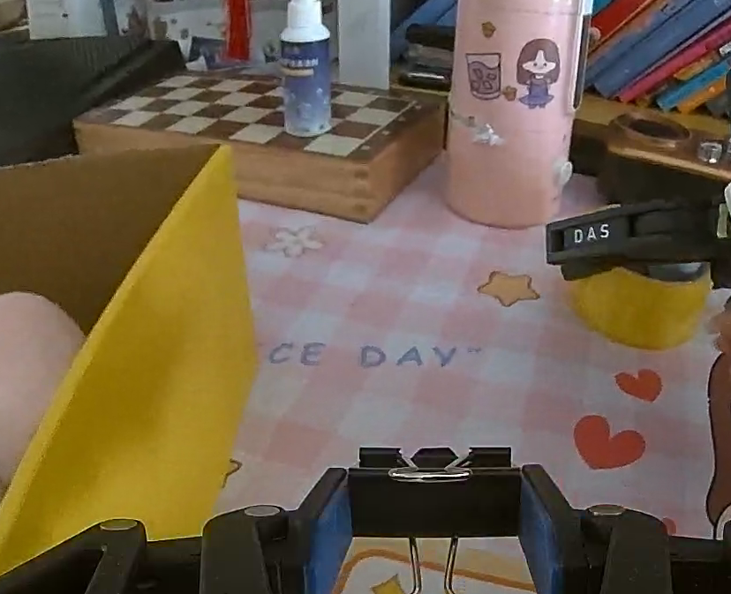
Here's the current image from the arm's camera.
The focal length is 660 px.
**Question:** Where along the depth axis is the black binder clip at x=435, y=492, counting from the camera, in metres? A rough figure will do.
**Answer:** 0.13 m

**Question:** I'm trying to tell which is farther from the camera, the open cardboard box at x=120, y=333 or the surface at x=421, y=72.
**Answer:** the surface at x=421, y=72

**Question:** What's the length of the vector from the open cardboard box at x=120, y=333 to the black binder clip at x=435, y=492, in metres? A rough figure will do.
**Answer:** 0.10 m

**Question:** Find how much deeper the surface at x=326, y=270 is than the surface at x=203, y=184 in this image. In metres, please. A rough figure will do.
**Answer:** 0.16 m

